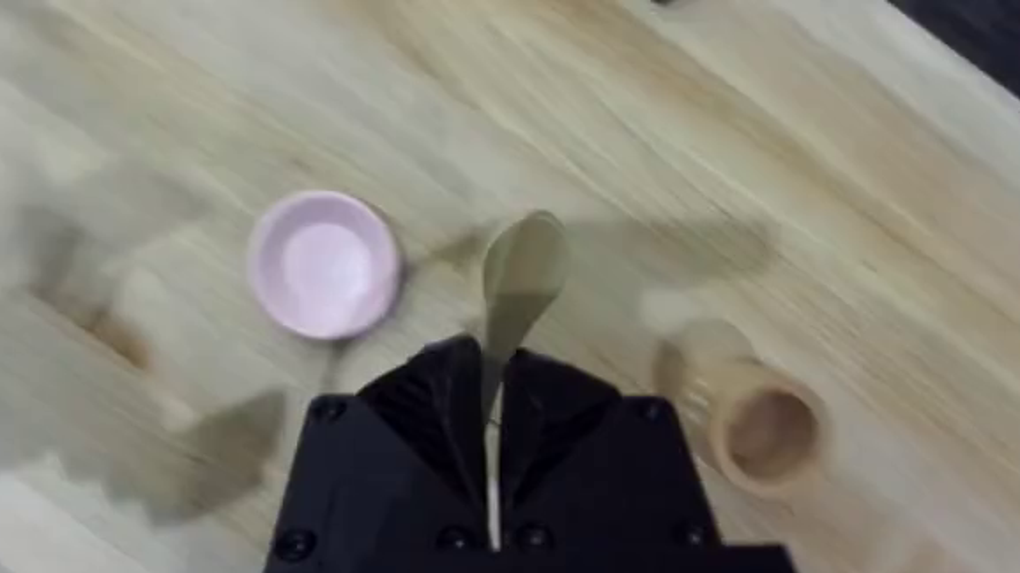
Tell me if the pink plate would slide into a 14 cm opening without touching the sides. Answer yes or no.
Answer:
Yes.
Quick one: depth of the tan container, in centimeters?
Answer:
32.3 cm.
